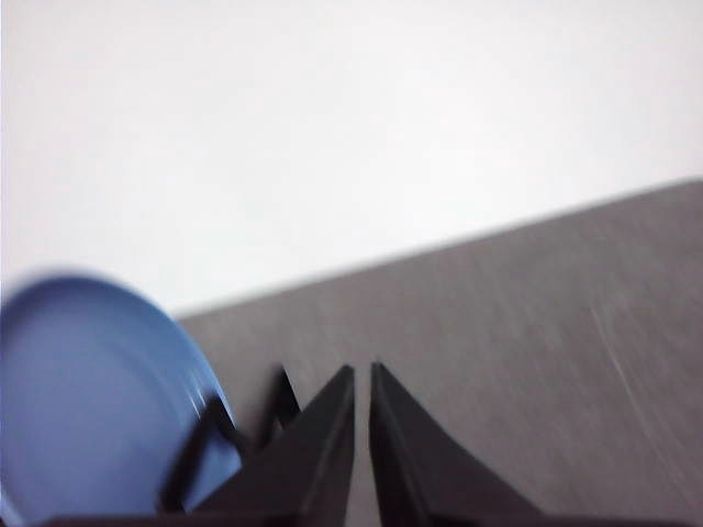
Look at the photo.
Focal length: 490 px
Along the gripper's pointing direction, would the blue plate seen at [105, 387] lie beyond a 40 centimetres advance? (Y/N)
N
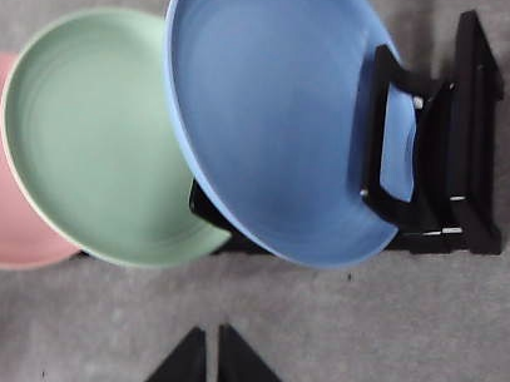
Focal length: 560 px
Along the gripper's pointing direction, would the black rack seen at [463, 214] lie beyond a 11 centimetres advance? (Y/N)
Y
